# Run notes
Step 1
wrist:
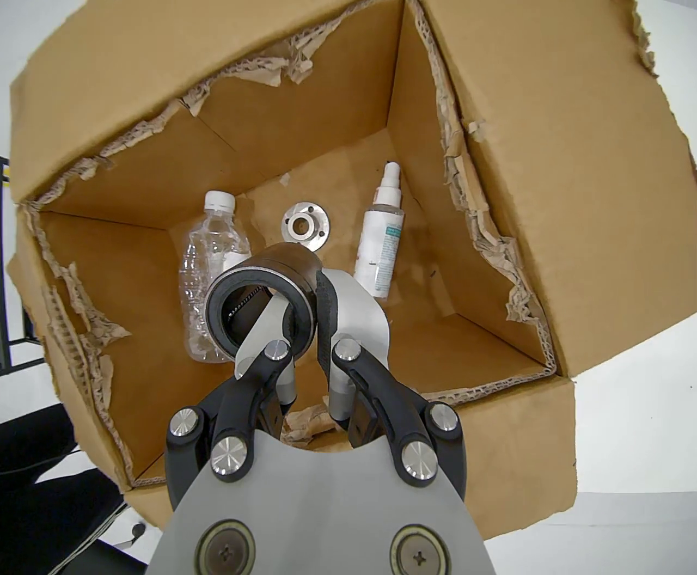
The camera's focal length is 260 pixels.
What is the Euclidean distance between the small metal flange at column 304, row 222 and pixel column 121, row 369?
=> Between the small metal flange at column 304, row 222 and pixel column 121, row 369, the distance is 21.9 centimetres.
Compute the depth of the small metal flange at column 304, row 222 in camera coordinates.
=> The camera sees the small metal flange at column 304, row 222 at a depth of 30.4 centimetres.
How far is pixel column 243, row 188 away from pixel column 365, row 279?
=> Measured point to point, pixel column 243, row 188 and pixel column 365, row 279 are 17.7 centimetres apart.
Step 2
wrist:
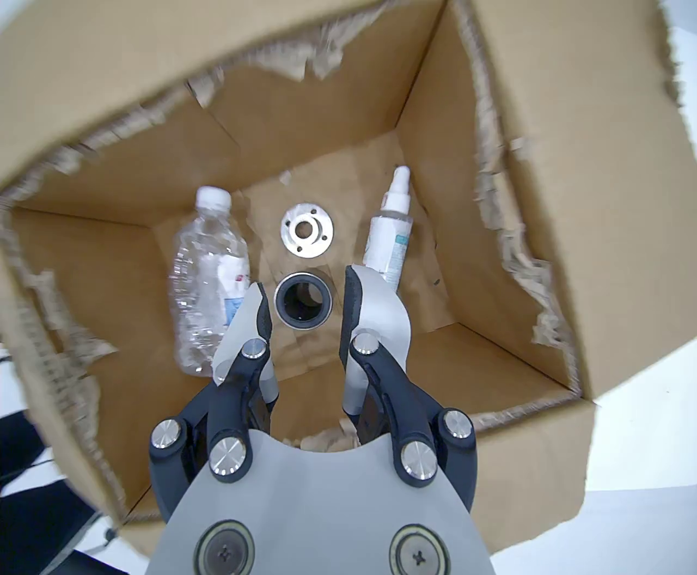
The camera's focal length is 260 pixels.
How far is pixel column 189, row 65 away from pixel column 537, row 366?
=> Taking depth into account, pixel column 189, row 65 and pixel column 537, row 366 are 27.7 centimetres apart.
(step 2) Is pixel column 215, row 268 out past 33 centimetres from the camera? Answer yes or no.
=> No.
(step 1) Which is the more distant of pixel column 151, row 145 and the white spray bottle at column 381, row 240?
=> Given pixel column 151, row 145 and the white spray bottle at column 381, row 240, the farther one from the lens is the white spray bottle at column 381, row 240.
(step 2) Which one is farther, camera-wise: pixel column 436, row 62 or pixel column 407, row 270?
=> When pixel column 436, row 62 and pixel column 407, row 270 are compared by camera distance, the farther is pixel column 407, row 270.
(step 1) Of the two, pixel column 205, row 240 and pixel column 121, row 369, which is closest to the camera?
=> When pixel column 205, row 240 and pixel column 121, row 369 are compared by distance to the camera, the closer is pixel column 121, row 369.
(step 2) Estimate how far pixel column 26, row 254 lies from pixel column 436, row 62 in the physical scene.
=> Measured point to point, pixel column 436, row 62 and pixel column 26, row 254 are 30.2 centimetres apart.
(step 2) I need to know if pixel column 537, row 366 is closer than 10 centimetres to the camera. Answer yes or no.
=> No.
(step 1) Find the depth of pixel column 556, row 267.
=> From the lens, pixel column 556, row 267 is about 13.1 centimetres away.
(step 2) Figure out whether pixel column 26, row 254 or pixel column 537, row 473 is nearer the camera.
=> Of the two, pixel column 537, row 473 and pixel column 26, row 254, the one nearest the camera is pixel column 537, row 473.
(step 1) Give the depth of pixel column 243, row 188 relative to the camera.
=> The z-distance from the camera to pixel column 243, row 188 is 30.2 centimetres.
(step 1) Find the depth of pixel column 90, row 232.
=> Pixel column 90, row 232 appears at a camera distance of 23.6 centimetres.
